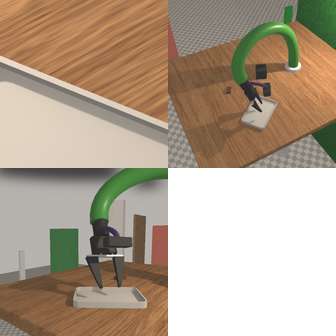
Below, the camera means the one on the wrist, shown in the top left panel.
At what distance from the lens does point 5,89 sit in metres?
0.134

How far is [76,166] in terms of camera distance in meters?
0.126

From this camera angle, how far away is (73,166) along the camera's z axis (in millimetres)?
126

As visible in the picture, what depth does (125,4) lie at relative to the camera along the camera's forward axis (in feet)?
0.520

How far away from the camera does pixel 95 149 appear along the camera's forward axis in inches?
5.10

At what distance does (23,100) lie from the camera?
0.438ft

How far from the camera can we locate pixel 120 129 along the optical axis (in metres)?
0.134
